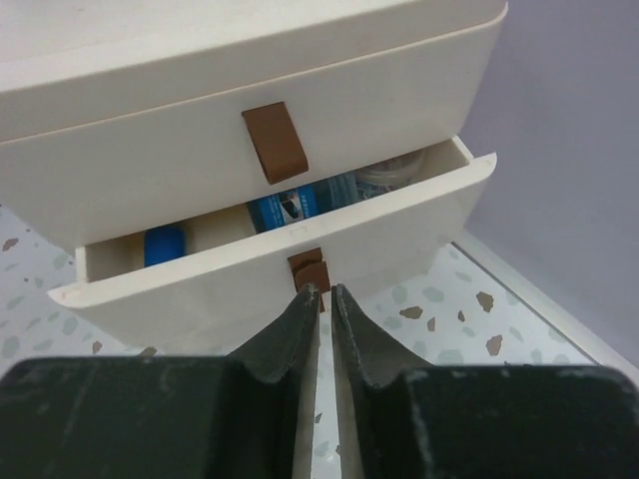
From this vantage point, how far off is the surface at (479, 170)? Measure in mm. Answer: About 215 millimeters.
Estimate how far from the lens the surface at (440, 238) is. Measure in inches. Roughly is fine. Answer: About 10 inches.
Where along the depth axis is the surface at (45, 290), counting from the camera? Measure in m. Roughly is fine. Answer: About 0.37 meters.
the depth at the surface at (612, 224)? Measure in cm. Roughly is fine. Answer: About 29 centimeters.
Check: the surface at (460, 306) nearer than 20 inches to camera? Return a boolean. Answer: True
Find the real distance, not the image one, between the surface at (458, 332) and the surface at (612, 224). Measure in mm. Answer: About 145 millimeters.
